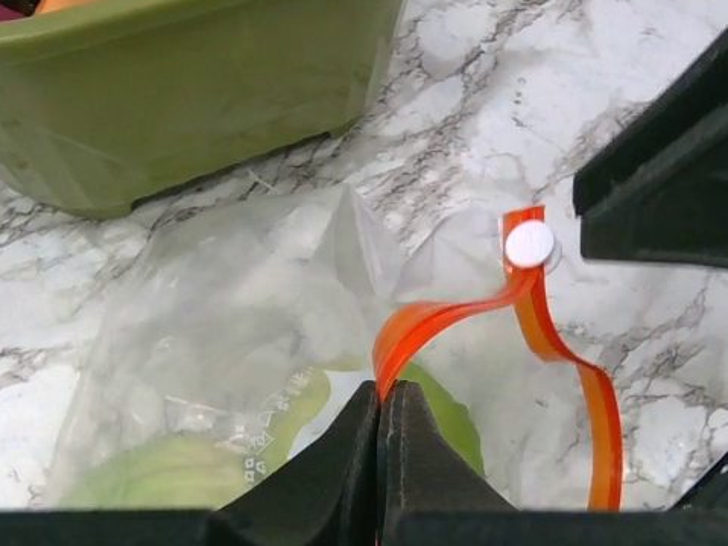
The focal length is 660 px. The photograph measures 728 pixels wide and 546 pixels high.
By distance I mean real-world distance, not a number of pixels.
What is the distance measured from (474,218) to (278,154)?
0.130 m

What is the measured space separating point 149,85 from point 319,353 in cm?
16.4

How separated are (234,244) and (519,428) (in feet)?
0.647

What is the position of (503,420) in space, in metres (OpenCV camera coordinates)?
(0.080, 0.085, 0.369)

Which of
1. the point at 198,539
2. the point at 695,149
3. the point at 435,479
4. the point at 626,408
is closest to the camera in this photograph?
the point at 198,539

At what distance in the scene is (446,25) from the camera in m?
0.481

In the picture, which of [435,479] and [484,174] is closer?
[435,479]

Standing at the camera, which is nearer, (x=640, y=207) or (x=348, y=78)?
(x=640, y=207)

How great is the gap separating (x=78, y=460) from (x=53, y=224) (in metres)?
0.136

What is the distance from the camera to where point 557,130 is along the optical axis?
0.454 meters

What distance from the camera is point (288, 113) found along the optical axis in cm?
36.1

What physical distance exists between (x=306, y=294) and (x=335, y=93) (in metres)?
0.113

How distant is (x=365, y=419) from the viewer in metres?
0.115

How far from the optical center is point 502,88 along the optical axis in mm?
464

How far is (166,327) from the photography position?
37.3cm

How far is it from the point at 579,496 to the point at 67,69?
32.1 cm

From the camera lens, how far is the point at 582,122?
0.460 metres

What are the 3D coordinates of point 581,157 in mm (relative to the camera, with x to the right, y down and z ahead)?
(150, -79, 447)

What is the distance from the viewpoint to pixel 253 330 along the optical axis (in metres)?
0.376

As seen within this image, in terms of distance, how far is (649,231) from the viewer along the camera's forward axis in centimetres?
16.2

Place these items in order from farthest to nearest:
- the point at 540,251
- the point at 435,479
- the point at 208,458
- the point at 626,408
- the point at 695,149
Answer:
the point at 626,408, the point at 208,458, the point at 540,251, the point at 695,149, the point at 435,479

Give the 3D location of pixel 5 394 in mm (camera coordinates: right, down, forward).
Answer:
(-184, 63, 350)

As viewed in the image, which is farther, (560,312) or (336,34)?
(560,312)
